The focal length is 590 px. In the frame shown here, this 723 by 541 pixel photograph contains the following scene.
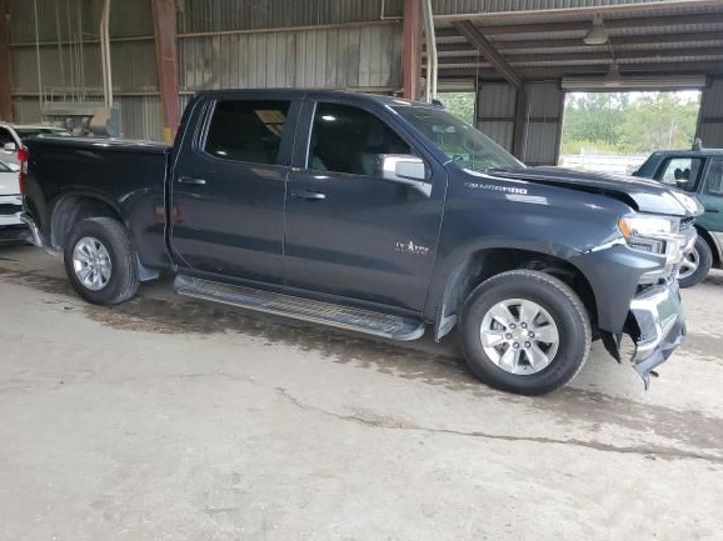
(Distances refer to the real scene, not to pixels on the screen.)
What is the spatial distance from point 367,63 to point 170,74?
16.8 ft

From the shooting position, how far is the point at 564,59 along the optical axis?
18605mm

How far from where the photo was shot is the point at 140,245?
506 centimetres

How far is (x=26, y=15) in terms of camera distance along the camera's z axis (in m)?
17.6

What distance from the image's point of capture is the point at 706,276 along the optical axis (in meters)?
7.82

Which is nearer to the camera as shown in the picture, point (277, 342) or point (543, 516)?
point (543, 516)

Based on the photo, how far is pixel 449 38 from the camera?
17.1 m

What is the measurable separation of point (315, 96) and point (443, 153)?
1.06 metres

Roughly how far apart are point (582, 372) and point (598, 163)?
25070 millimetres

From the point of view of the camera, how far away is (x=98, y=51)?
1680 centimetres

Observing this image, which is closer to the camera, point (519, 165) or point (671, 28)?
point (519, 165)

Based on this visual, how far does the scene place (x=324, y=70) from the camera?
45.8 ft

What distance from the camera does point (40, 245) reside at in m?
5.69

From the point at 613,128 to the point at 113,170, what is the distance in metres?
44.8

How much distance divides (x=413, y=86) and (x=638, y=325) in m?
10.1

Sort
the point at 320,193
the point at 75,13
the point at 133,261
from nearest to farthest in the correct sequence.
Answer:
the point at 320,193 < the point at 133,261 < the point at 75,13

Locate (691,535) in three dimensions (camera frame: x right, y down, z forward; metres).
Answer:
(1.39, 1.12, 2.50)

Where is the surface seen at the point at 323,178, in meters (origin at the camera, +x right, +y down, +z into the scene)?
(-0.27, -0.65, 4.17)

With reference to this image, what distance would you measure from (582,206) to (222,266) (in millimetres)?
2734

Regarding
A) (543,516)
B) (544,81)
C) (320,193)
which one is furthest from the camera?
(544,81)

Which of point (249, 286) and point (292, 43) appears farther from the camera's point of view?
point (292, 43)

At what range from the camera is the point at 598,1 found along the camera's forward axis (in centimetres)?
1101

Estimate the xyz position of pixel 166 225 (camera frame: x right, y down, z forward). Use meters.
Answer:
(-1.61, -0.37, 4.86)
